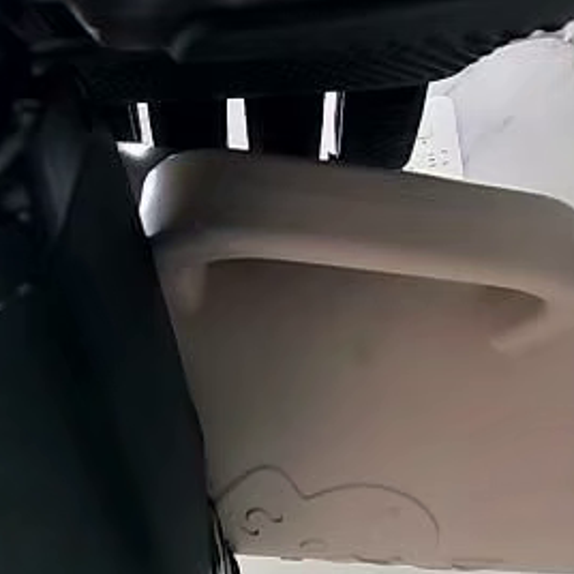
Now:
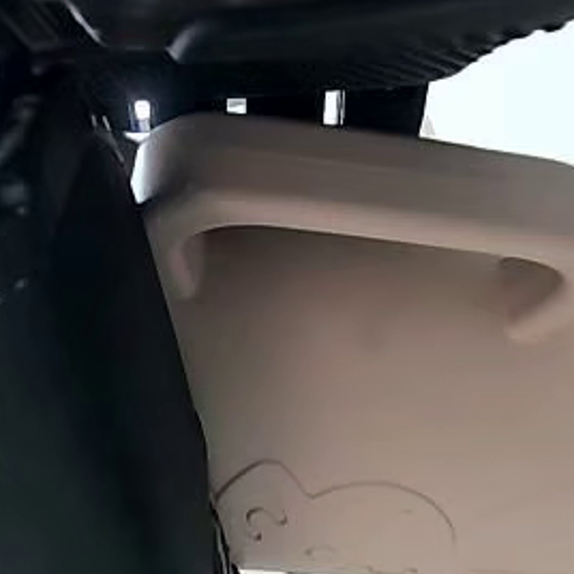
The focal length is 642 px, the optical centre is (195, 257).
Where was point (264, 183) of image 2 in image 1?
moved
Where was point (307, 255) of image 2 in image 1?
moved
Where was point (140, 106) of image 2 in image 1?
moved
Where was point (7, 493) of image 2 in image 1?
on the gripper
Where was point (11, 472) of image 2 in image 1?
on the gripper
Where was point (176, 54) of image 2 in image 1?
on the gripper
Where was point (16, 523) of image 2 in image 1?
on the gripper
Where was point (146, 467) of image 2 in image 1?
on the gripper
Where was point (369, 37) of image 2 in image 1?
on the gripper
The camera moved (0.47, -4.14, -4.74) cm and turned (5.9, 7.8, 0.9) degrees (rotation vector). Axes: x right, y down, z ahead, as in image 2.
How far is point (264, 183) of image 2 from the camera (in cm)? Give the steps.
Match in image 1: it moved, so can't triangulate
Depth by eye ≈ 8.0 cm
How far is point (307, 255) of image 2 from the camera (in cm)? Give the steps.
Match in image 1: it moved, so can't triangulate
Depth by eye ≈ 9.3 cm
